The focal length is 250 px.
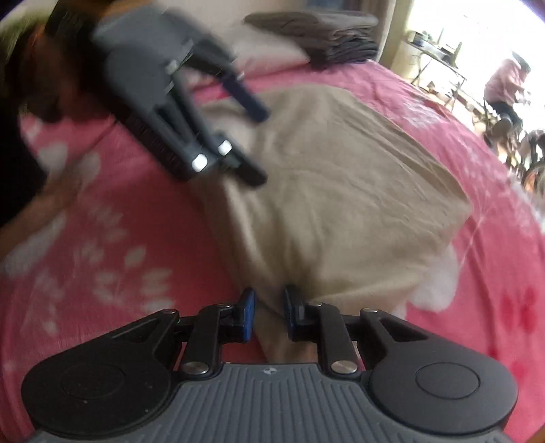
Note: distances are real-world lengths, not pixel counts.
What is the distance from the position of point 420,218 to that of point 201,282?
17.9 centimetres

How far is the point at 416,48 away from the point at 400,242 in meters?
2.019

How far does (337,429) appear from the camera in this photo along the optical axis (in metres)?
0.036

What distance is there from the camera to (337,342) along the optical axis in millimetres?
68

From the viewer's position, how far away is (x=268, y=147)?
0.199 metres

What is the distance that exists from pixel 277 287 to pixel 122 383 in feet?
0.354

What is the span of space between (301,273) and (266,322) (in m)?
0.036

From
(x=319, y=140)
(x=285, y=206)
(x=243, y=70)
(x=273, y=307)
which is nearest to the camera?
(x=273, y=307)

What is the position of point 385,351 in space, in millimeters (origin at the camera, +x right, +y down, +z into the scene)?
(32, 30, 61)

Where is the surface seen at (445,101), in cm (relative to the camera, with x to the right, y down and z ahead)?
(164.7, -129.6, 174.4)

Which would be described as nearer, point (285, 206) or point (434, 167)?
point (285, 206)

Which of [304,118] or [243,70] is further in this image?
[243,70]

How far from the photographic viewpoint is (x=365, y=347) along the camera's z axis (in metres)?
0.076

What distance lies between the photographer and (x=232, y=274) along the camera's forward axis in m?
0.172

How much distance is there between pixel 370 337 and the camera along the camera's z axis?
73 millimetres

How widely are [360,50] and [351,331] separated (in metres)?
0.559

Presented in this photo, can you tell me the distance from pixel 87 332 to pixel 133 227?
3.50 inches

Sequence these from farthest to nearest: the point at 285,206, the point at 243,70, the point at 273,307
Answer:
1. the point at 243,70
2. the point at 285,206
3. the point at 273,307

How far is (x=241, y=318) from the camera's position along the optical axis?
92 mm

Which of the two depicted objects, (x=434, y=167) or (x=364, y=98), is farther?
(x=364, y=98)

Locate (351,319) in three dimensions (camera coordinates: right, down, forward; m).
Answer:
(0.029, 0.029, 0.087)

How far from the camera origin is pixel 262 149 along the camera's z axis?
7.77 inches

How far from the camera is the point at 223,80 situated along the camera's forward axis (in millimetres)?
175
